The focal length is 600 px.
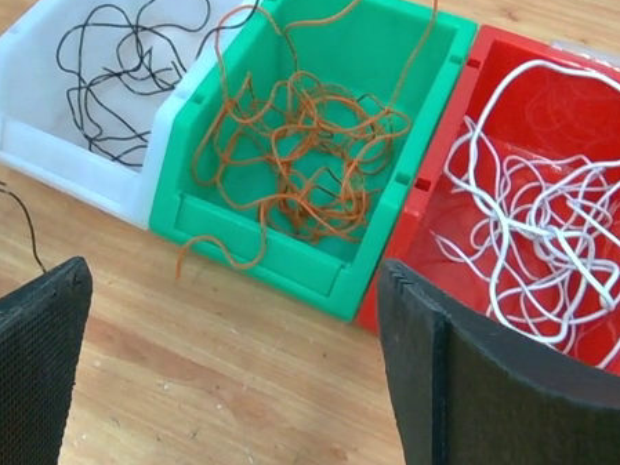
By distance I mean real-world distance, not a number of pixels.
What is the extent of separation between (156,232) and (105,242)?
0.05m

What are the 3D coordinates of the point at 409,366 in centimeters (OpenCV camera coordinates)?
(1.9, 2.6, 12.1)

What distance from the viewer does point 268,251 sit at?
0.30 meters

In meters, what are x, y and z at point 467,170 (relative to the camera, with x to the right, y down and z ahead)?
(0.085, -0.035, 0.333)

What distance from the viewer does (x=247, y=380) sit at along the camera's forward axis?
1.029 feet

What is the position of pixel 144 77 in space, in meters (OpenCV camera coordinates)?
(-0.117, -0.109, 0.404)

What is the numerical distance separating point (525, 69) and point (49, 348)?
0.999ft

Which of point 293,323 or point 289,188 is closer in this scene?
point 293,323

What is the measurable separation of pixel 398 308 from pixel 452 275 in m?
0.22

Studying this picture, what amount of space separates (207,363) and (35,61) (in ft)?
0.67

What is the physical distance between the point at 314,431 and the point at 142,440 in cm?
8.5

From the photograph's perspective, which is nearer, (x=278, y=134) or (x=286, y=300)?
(x=286, y=300)

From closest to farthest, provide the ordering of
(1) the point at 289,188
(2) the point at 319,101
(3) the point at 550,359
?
(3) the point at 550,359 < (1) the point at 289,188 < (2) the point at 319,101

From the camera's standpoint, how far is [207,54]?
31.9 cm

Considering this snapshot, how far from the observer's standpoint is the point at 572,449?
62 millimetres

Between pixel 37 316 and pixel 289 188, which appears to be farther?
pixel 289 188

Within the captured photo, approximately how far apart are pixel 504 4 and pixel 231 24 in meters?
0.25

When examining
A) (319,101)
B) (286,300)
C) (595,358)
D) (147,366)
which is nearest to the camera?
(595,358)

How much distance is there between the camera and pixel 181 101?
0.989ft

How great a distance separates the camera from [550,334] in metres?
0.32

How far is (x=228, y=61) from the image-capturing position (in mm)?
316

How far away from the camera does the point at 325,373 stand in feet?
1.04

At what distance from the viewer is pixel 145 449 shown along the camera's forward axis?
0.29m
